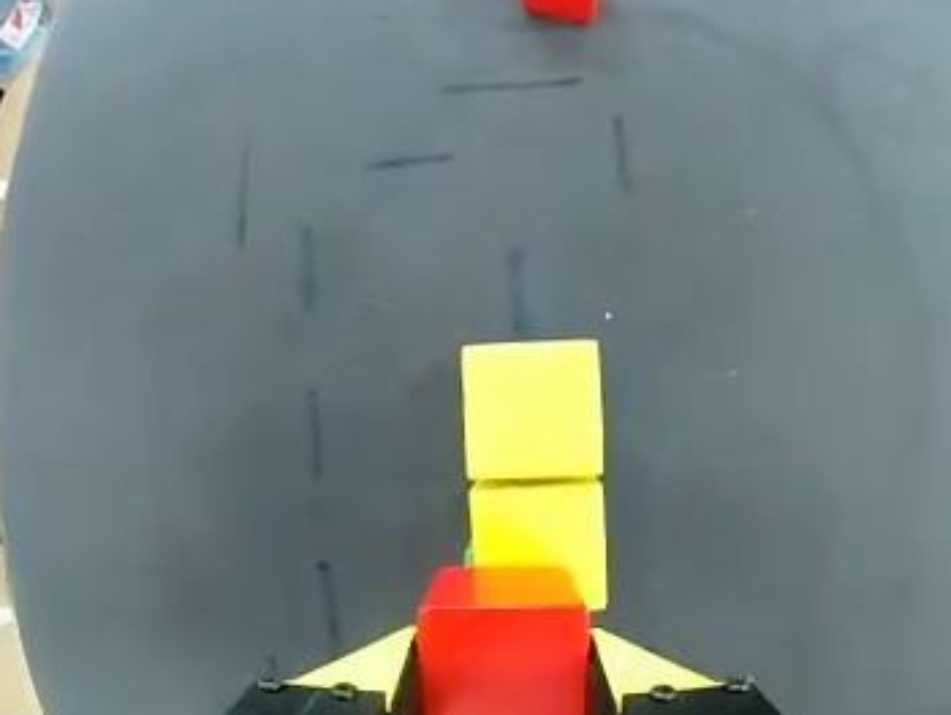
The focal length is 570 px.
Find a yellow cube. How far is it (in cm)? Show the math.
Pixel: (533, 395)
Edges: (465, 410), (601, 410)
Apparent span = 601 − 465 = 136 px
Real span ≈ 3.0 cm
Depth = focal length × real span ÷ apparent span = 570 × 3.0 ÷ 136 = 12.6 cm
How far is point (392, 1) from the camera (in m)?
0.214
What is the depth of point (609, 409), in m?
0.214
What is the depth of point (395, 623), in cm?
22.1
